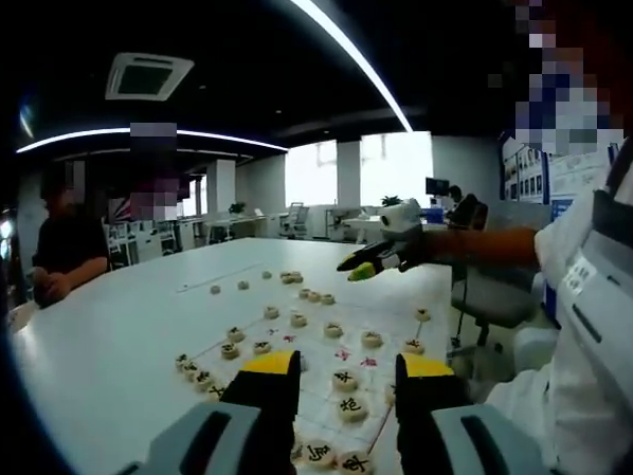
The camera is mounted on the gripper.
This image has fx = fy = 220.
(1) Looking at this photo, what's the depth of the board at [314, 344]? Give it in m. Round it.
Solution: 0.3 m
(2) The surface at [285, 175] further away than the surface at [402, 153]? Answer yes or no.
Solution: yes
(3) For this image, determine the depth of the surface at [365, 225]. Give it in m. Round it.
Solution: 2.4 m
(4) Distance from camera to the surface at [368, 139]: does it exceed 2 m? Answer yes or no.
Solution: yes
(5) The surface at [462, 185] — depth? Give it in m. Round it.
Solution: 3.7 m
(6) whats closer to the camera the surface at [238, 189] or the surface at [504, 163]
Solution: the surface at [504, 163]
